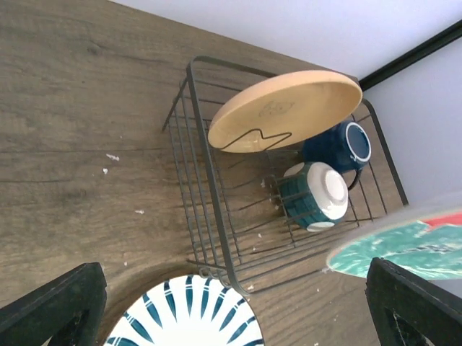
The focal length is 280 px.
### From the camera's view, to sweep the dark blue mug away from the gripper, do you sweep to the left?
no

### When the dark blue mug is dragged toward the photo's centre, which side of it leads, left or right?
left

